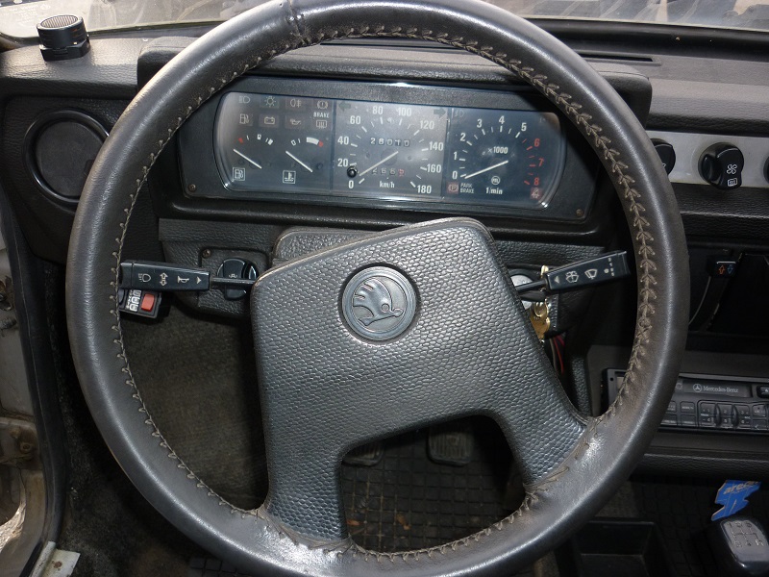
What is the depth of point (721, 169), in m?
0.62
